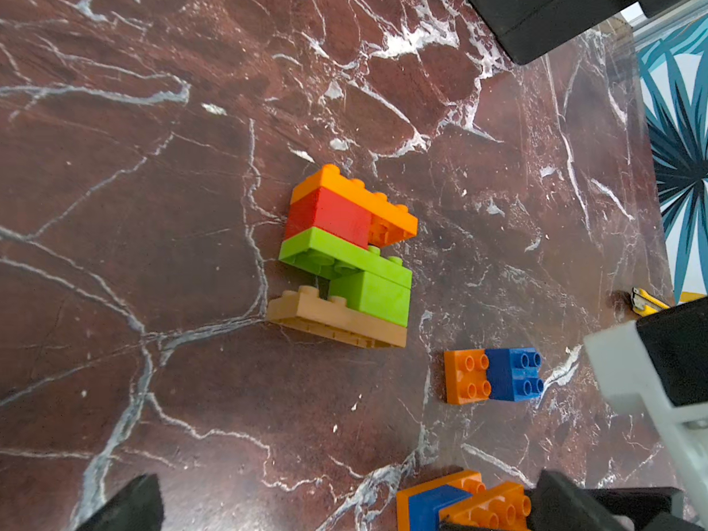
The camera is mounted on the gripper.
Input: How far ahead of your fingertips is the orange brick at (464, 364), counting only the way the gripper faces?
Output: The orange brick at (464, 364): 13.3 cm.
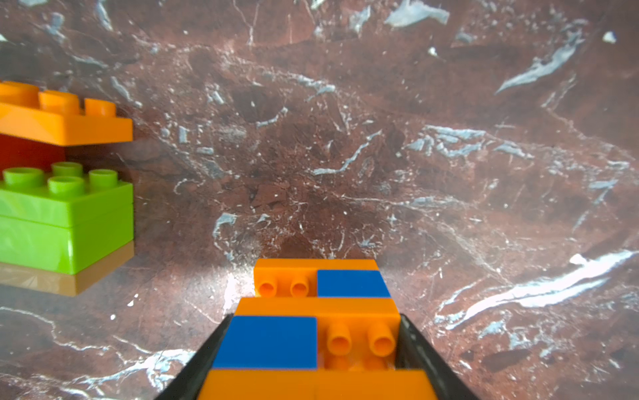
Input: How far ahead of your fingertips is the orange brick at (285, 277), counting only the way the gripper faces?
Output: The orange brick at (285, 277): 2.2 cm.
